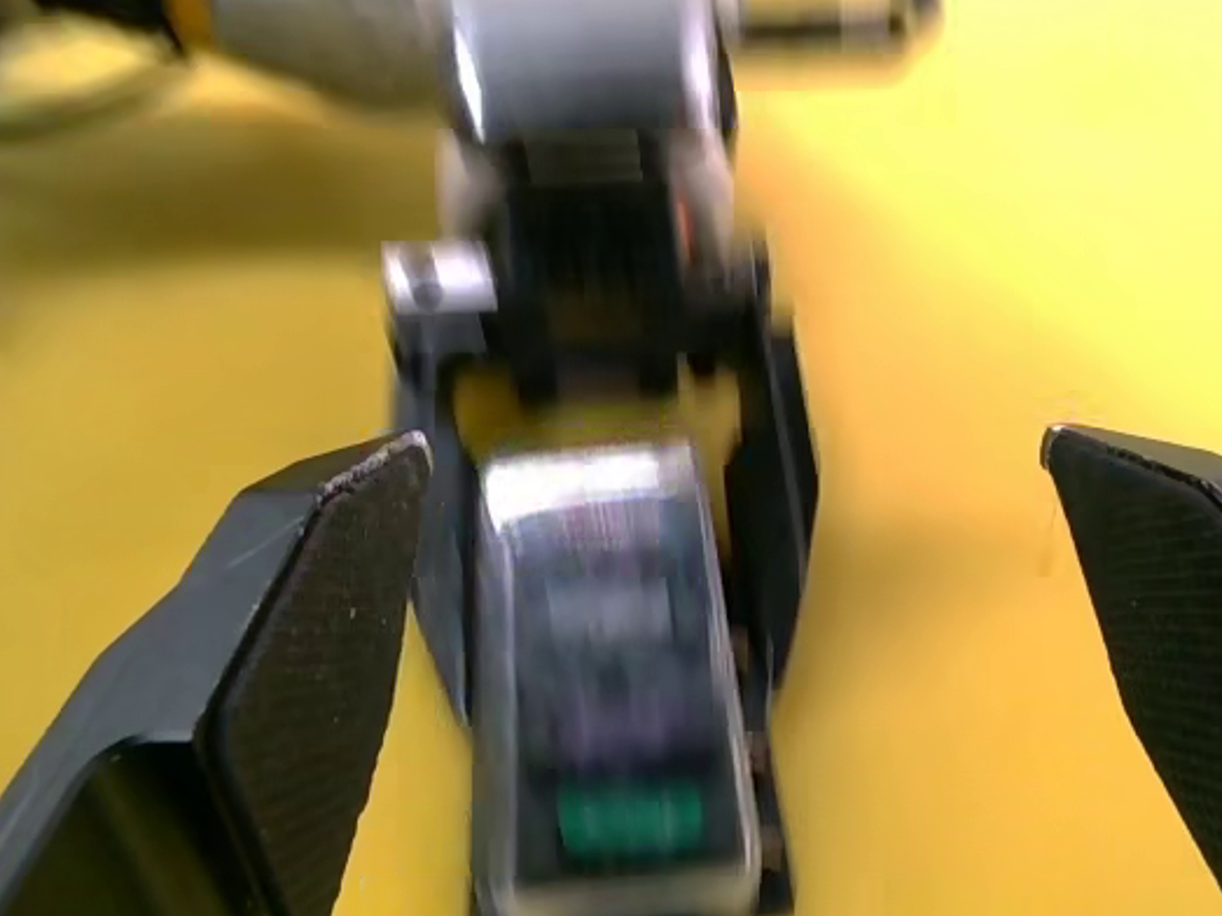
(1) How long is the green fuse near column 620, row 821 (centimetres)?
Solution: 2.0 cm
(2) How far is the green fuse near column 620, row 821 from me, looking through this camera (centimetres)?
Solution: 12.5 cm
